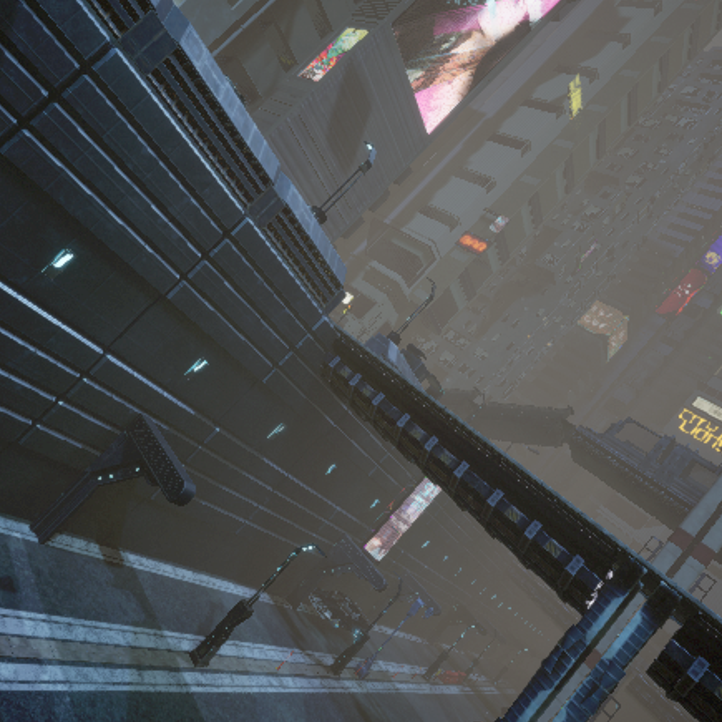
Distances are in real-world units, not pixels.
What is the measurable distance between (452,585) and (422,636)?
7559 millimetres

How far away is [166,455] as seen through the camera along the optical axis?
16135mm

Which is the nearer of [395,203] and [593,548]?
[593,548]

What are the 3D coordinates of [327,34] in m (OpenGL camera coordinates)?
(-2.03, 19.55, -29.83)

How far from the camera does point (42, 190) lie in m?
11.8

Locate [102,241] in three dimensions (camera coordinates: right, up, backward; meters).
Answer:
(-6.97, 3.21, -13.40)

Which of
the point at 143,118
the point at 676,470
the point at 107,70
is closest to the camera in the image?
the point at 107,70

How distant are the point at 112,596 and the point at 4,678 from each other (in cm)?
579

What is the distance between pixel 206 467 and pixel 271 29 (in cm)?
2363

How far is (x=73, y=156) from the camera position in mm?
11825

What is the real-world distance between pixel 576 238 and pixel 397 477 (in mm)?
51325

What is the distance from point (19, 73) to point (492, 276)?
5686 cm

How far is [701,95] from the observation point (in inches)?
3069

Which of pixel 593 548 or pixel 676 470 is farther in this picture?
pixel 676 470

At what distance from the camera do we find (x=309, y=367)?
880 inches

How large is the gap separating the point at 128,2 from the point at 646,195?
254ft

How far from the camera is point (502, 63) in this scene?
3629 cm

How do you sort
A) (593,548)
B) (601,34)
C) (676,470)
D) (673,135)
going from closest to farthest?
(593,548), (676,470), (601,34), (673,135)

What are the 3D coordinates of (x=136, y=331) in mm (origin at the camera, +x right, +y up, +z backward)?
(-6976, 954, -15844)

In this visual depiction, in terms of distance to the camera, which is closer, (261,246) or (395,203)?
(261,246)

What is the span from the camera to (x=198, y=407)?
1931 centimetres

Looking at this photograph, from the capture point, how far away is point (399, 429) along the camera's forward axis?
1949 cm

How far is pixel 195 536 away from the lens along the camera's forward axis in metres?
23.3
